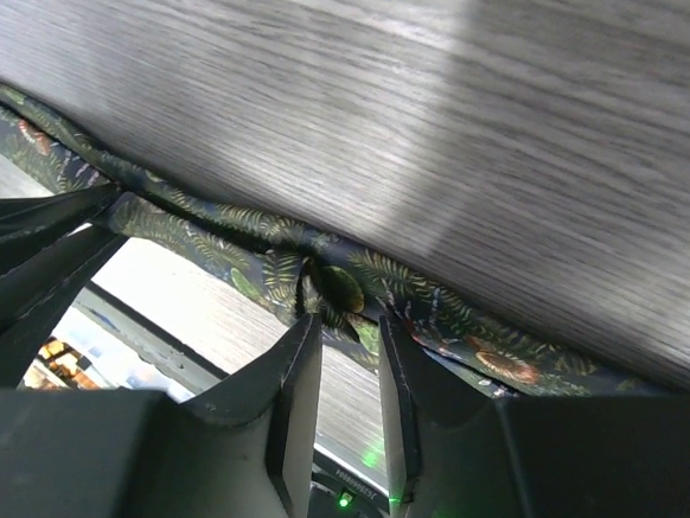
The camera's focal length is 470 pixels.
(1) Tell me the distance between the camera and the desk at 452,126.
[1] 4.3 centimetres [2] 9.1 centimetres [3] 2.1 centimetres
Solution: 2
(2) Estimate the true distance between the spot at pixel 134,313 and the spot at pixel 547,57.
[1] 59.7 centimetres [2] 39.9 centimetres [3] 17.9 centimetres [4] 26.7 centimetres
Solution: 2
(3) Between the desk at 452,126 and the spot at pixel 138,110, what's the distance?
[1] 11.4 centimetres [2] 7.0 centimetres
Solution: 1
(4) Which of the two, the spot at pixel 13,42 or the spot at pixel 436,6, is further from the camera?
[1] the spot at pixel 13,42 [2] the spot at pixel 436,6
Solution: 1
(5) Does the spot at pixel 547,57 or the spot at pixel 138,110 sit farther from the camera?
[1] the spot at pixel 138,110 [2] the spot at pixel 547,57
Solution: 1
(6) Distance to the spot at pixel 134,313 exceeds distance to the spot at pixel 325,139 by how much?
[1] 47.6 centimetres [2] 28.7 centimetres
Solution: 2
(7) Tell me the distance between the camera and the spot at pixel 199,122.
[1] 41.5 centimetres [2] 24.2 centimetres [3] 14.1 centimetres [4] 8.2 centimetres
Solution: 3
(8) What's the distance between the spot at pixel 436,6 and the spot at pixel 325,139?
[1] 4.4 centimetres [2] 7.1 centimetres
Solution: 1
